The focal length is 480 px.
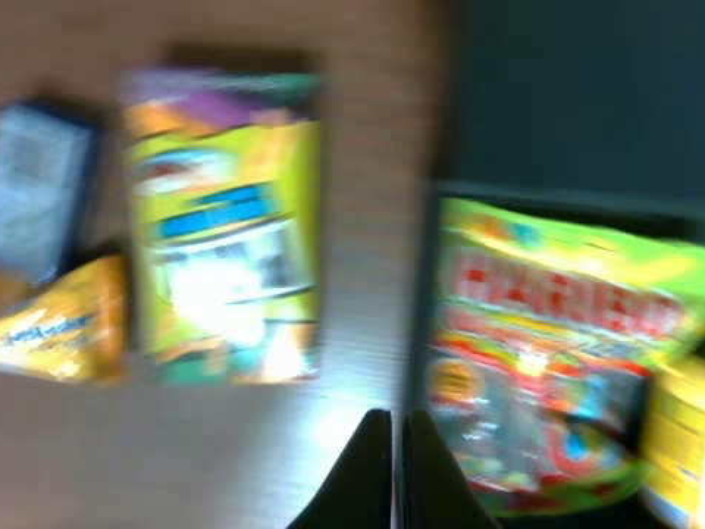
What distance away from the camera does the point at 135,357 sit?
0.901ft

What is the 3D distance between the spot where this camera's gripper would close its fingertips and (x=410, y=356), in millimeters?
173

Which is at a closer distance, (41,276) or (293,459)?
(41,276)

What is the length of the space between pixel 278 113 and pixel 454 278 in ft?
0.367

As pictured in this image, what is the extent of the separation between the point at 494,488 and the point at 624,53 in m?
0.217

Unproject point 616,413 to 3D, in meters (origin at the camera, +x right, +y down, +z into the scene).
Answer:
(0.148, 0.084, 0.255)

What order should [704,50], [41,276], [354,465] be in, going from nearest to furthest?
[354,465] → [704,50] → [41,276]

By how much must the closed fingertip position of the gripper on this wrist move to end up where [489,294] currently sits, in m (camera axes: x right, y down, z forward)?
(0.060, -0.019, 0.134)

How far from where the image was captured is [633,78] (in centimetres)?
17.3

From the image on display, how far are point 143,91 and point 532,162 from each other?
16.3 centimetres

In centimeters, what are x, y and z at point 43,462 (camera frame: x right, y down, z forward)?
(-17.9, 11.5, 29.2)

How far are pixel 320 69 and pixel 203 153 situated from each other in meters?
0.071

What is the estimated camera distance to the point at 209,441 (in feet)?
0.936

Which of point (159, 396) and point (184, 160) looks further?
point (159, 396)

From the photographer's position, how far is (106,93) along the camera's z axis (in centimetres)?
24.2

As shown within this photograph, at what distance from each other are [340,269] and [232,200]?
6.9cm

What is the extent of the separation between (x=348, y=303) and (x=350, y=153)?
80mm

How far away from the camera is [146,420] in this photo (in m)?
0.284

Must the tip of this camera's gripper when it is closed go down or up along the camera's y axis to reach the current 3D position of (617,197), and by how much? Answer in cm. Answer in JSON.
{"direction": "up", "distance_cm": 5.8}

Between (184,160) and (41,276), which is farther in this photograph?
(41,276)

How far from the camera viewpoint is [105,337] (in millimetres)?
249

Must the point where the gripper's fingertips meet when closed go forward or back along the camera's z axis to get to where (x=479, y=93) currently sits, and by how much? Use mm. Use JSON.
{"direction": "forward", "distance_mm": 77}

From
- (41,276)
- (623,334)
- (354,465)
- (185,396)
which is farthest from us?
(185,396)

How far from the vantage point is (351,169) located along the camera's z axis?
0.803 feet

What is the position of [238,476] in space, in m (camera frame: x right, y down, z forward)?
(-0.067, 0.127, 0.290)

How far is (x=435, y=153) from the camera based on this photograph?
24.1 centimetres

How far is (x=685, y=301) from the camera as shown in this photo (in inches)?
8.06
